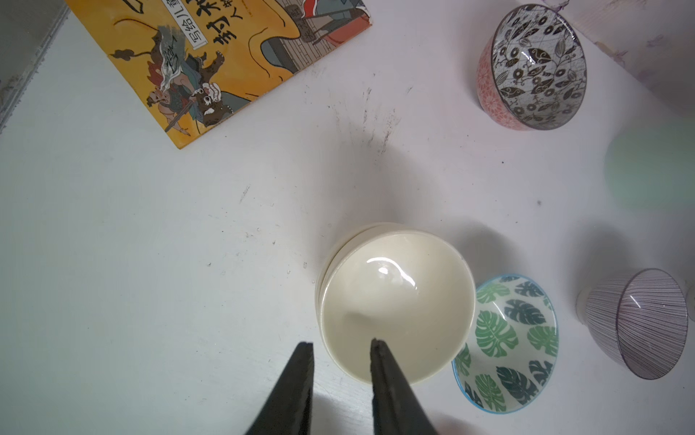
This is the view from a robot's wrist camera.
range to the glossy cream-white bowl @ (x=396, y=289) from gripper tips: 5.4 inches
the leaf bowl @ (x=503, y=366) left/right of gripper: Right
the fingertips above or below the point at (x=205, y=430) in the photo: Above
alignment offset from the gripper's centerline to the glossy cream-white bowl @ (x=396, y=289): Right by 1.9 inches and down by 2.8 inches
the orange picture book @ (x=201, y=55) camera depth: 8.6 inches
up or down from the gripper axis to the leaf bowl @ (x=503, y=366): Down
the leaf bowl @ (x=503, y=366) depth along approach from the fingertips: 4.0 inches
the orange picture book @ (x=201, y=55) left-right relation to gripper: Left
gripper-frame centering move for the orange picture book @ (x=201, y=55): Left by 5.0 inches and up by 4.3 inches
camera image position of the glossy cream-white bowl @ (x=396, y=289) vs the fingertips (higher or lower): Higher
